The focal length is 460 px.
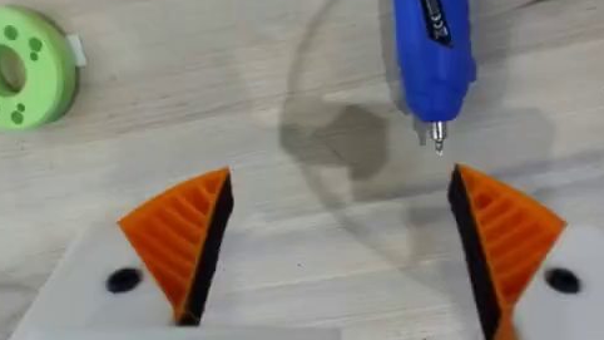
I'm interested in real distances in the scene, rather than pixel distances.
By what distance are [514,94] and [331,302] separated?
0.709 ft

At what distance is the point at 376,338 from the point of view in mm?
383

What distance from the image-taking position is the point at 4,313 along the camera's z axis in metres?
0.429

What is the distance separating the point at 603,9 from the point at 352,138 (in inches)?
7.49

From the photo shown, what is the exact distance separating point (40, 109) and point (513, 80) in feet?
1.120

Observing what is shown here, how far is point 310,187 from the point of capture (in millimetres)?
355

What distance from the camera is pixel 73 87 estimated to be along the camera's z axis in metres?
0.356

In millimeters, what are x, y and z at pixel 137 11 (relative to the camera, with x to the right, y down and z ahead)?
(-119, -115, 339)

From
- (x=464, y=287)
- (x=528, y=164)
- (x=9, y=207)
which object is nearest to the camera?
(x=528, y=164)

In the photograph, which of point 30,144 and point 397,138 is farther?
point 30,144

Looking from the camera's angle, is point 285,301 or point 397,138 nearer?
point 397,138

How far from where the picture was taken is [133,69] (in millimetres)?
351

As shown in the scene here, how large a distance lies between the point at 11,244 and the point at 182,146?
0.590ft

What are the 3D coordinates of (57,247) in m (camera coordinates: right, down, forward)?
(-0.206, 0.065, 0.403)

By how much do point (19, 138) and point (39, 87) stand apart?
6.2cm

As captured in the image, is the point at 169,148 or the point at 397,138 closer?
the point at 397,138

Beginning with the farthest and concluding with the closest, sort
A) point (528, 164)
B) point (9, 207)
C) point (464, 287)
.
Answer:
point (9, 207), point (464, 287), point (528, 164)

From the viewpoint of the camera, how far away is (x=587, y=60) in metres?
0.302

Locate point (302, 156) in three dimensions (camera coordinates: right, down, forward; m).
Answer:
(0.001, -0.011, 0.350)

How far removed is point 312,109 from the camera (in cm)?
33.9

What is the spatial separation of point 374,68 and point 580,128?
0.154 metres

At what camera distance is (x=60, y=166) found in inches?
15.00

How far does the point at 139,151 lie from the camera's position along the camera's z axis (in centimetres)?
36.7
